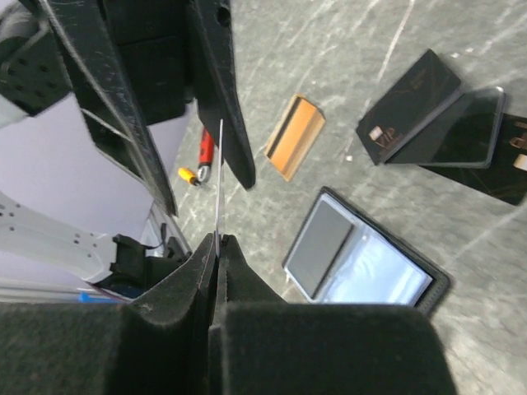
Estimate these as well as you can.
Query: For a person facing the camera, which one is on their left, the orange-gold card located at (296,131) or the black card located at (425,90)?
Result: The black card.
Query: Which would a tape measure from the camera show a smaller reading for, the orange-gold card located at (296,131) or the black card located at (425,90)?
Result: The black card.
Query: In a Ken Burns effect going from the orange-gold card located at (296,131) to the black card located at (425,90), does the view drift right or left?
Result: Right.
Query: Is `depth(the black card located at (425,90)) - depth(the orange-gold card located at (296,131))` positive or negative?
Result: Negative.
